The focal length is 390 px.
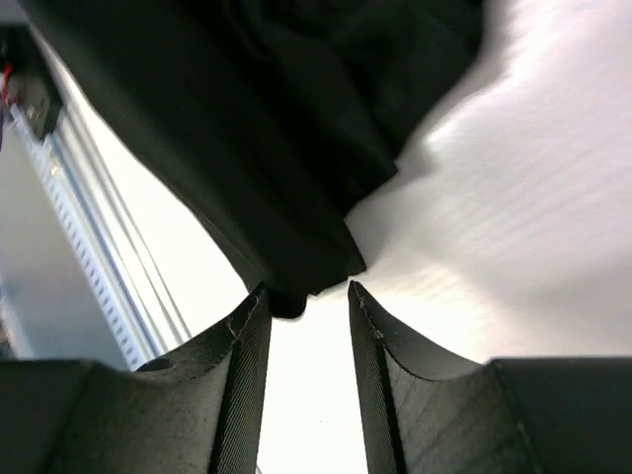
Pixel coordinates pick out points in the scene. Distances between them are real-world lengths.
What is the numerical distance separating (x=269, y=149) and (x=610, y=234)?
0.409 feet

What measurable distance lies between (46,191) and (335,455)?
39.4cm

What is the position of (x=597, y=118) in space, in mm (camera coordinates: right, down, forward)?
(88, -37, 119)

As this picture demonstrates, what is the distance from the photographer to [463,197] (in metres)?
0.150

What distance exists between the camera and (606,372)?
3.4cm

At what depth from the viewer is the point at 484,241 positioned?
149mm

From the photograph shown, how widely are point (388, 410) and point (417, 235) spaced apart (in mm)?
105

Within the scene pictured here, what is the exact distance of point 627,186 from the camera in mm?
118

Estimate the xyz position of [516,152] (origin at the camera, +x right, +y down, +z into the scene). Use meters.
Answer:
(0.071, -0.030, 0.134)

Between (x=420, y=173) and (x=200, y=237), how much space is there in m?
0.163

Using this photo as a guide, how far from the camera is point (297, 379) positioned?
237 millimetres

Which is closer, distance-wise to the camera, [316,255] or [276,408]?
[316,255]

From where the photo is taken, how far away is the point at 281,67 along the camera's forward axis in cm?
15.9

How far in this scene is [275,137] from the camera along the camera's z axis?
0.524ft

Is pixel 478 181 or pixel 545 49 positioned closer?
pixel 545 49

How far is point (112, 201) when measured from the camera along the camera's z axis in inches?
13.06

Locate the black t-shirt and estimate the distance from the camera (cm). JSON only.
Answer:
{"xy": [247, 118], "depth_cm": 15.8}

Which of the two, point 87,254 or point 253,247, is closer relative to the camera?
point 253,247
